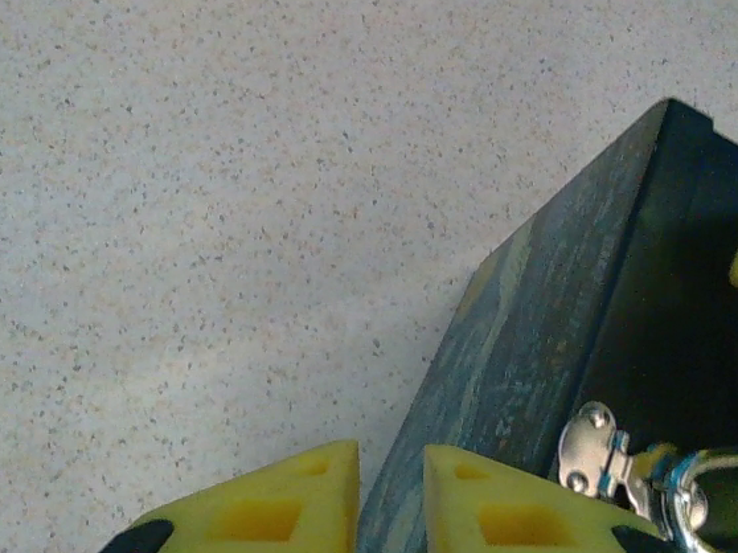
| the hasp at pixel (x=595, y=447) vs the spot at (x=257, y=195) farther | spot at (x=257, y=195) |
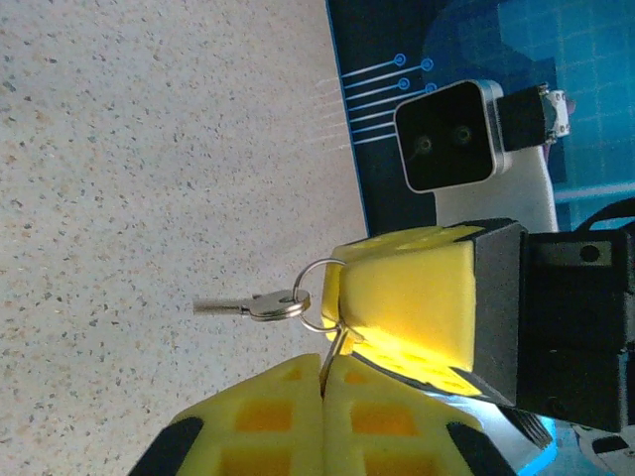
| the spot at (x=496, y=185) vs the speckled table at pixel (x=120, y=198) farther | speckled table at pixel (x=120, y=198) |
